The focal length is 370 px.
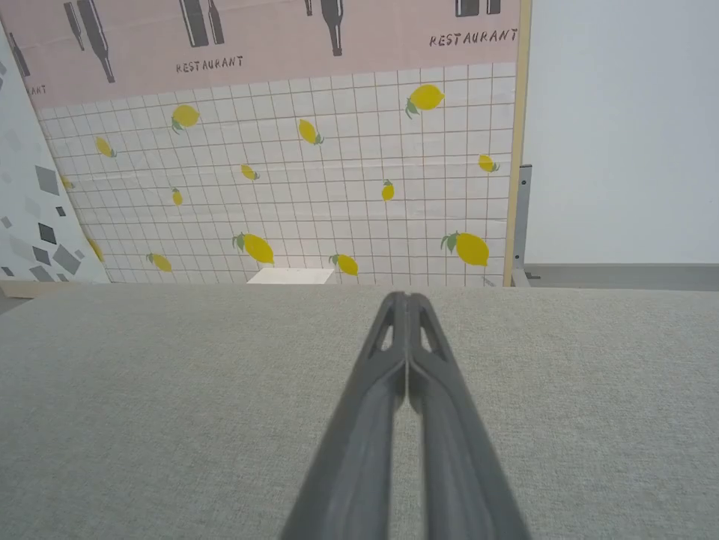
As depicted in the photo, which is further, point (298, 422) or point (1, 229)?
point (1, 229)

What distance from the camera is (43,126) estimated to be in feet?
3.52

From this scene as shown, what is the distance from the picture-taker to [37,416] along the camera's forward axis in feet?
1.04

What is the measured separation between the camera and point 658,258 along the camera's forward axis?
37.49 inches

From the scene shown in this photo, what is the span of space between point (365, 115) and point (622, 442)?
30.72 inches

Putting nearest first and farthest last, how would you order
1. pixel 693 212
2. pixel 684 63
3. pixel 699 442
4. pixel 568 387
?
pixel 699 442 → pixel 568 387 → pixel 684 63 → pixel 693 212

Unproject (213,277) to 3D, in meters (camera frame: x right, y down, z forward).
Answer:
(-0.436, 0.024, 1.168)

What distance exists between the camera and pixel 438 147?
0.82m

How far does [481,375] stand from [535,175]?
0.83 metres

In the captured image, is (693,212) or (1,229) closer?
(693,212)

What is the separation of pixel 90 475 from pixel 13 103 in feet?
4.12

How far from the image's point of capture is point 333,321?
39.1cm

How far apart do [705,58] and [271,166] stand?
1.03m

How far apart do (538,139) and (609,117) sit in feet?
0.55

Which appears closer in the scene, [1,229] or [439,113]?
[439,113]

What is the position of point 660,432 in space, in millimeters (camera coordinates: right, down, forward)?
(194, 105, 220)

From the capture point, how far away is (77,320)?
471 millimetres

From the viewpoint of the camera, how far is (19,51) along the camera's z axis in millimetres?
984

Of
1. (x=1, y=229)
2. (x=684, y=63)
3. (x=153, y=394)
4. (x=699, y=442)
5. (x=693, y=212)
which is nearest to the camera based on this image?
(x=699, y=442)

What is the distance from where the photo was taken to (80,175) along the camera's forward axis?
1.12 meters

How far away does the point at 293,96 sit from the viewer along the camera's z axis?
85.9 centimetres

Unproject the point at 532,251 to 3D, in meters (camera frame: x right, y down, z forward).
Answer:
(0.505, -0.053, 1.042)

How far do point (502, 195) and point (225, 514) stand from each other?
792 mm
